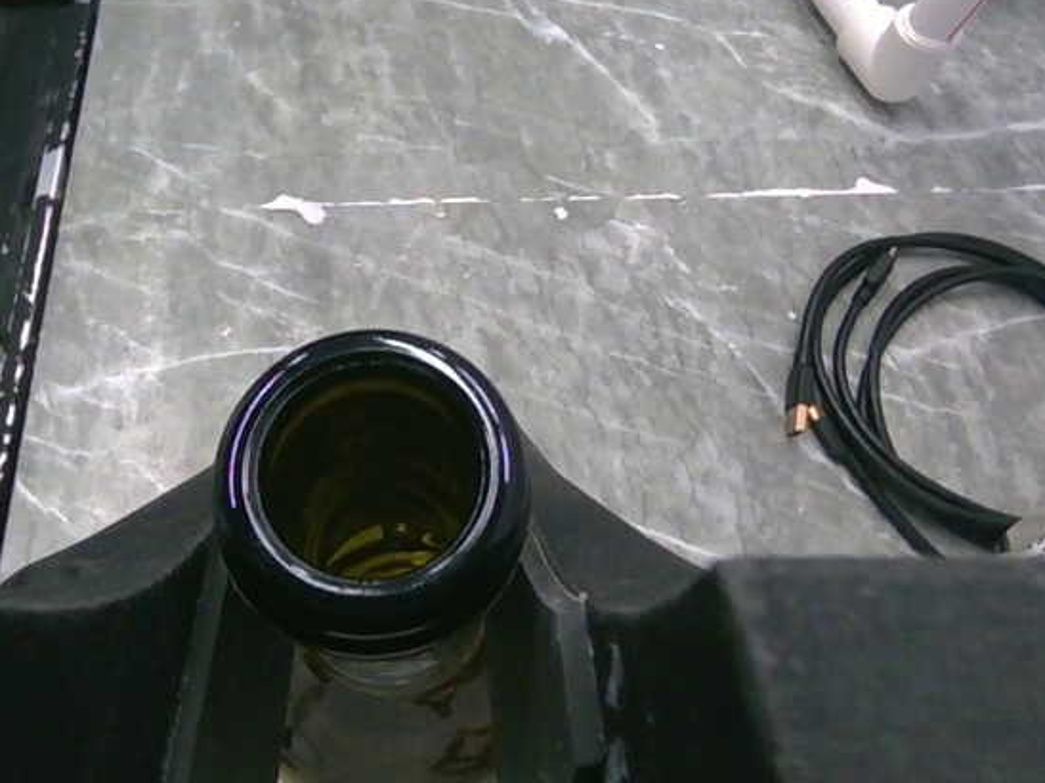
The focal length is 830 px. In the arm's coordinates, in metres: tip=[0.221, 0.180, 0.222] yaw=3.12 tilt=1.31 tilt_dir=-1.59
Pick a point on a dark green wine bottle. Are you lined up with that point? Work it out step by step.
Dark green wine bottle: at (367, 468)
Spot straight below the gripper: (409, 587)
Offset right in the image ≈ -0.003 m
Offset up in the image ≈ -0.016 m, after correcting for the viewing angle (in raw pixels, the point is above the landing spot)
Image right, in the arm's axes = (cos(yaw), sin(yaw)) = (cos(3.12), sin(3.12)) = (-1.000, 0.022)
Image up, in the arm's axes = (-sin(yaw), cos(yaw)) = (-0.022, -1.000)
Move = offset right × image right + offset up × image up = -0.003 × (-1.000, 0.022) + (-0.016) × (-0.022, -1.000) = (0.003, 0.016) m
New position = tip + move = (0.221, 0.180) + (0.003, 0.016) = (0.224, 0.196) m
Length of the move = √(0.003² + 0.016²) = 0.016 m
Lined up (within 0.02 m)? 0.016 < 0.02, so yes
